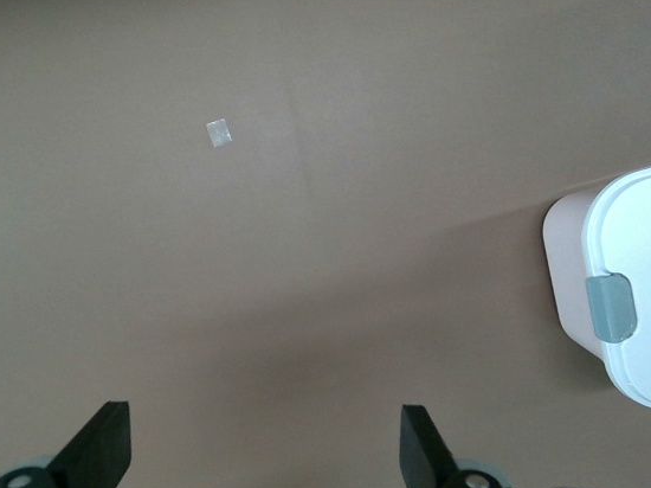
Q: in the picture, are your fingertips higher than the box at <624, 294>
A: no
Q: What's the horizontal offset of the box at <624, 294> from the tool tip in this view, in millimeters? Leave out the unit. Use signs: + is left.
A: -320
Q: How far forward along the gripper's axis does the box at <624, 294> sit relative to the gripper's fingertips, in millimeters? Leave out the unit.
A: 266
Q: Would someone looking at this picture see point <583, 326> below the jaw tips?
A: no
